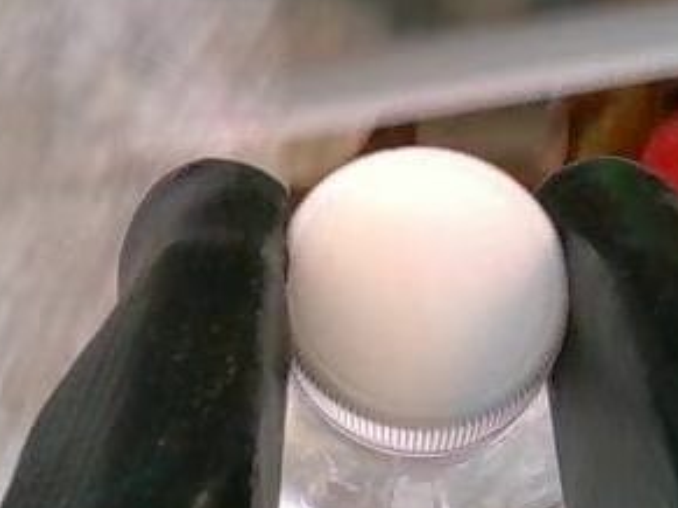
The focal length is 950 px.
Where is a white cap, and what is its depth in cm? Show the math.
Position in the image: (427, 264)
Edges: (427, 147), (427, 453)
Span in the image = 453 - 147 = 306 px
True span: about 2.9 cm
Depth = focal length * true span / span in the image = 950 * 2.9 / 306 = 9.0 cm
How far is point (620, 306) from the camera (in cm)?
7.5
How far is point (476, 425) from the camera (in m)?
0.084
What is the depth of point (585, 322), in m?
0.083
